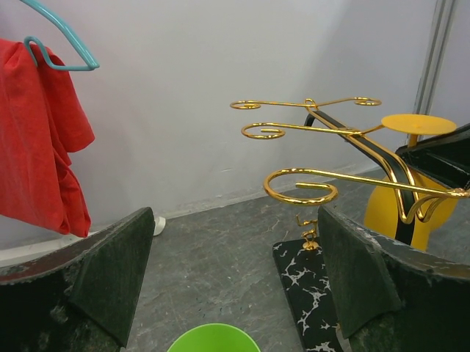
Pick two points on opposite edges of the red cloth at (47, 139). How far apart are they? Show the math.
True span ≈ 19.6 cm
Endpoints: (47, 65), (47, 228)
Span in the image = 228 - 65 = 163 px
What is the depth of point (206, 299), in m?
0.470
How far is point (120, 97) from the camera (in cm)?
54.5
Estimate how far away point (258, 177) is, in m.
0.719
